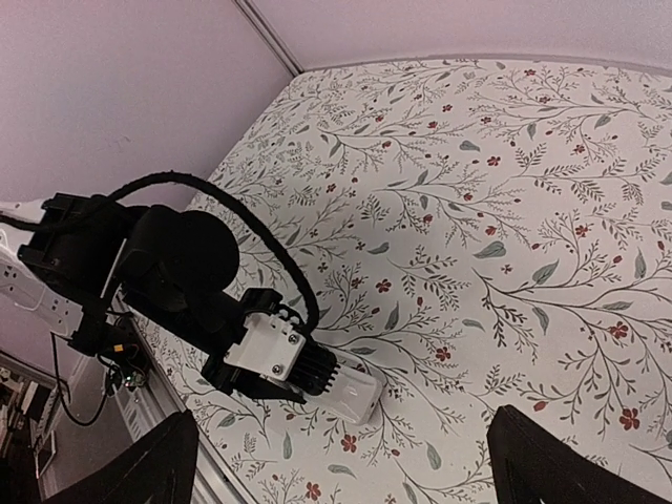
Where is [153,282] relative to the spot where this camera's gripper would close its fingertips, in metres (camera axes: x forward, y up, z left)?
(0.121, 0.031, 0.122)

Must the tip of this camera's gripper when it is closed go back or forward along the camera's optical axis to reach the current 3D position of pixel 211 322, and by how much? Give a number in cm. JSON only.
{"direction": "forward", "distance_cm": 17.7}

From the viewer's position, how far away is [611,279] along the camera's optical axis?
0.256 meters

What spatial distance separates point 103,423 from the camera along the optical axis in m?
0.521

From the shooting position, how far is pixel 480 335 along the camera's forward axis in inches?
11.85

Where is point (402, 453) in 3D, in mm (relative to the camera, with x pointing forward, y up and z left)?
(278, -179, -57)

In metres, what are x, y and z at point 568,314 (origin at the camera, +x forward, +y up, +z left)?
(0.265, -0.056, -0.201)

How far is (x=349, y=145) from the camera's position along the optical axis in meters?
0.558

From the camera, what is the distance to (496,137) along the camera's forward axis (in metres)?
0.411

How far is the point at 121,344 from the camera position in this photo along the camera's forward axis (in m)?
0.541

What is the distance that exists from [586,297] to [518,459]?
25.6cm

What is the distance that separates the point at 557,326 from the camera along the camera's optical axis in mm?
267

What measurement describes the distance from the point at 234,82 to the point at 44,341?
785 mm

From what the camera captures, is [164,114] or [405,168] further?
[164,114]

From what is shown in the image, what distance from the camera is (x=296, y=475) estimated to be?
1.026 ft

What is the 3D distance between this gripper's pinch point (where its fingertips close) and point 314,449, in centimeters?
27.1

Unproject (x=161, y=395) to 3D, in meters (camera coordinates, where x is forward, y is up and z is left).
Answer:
(0.478, -0.224, 0.273)

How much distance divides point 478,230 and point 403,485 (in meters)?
0.261

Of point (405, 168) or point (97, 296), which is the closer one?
point (97, 296)

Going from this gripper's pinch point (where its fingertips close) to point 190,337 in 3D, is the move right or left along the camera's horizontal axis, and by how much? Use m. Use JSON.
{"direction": "left", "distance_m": 0.123}

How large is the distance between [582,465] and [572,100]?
47.7cm

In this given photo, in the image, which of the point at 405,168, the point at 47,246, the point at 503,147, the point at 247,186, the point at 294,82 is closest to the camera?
the point at 47,246

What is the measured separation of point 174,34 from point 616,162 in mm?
868

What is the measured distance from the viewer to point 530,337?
275 millimetres

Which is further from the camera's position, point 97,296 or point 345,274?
point 345,274

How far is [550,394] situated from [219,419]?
37.1cm

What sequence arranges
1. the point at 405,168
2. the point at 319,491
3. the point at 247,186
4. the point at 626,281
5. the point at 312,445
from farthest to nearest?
the point at 247,186
the point at 405,168
the point at 312,445
the point at 319,491
the point at 626,281
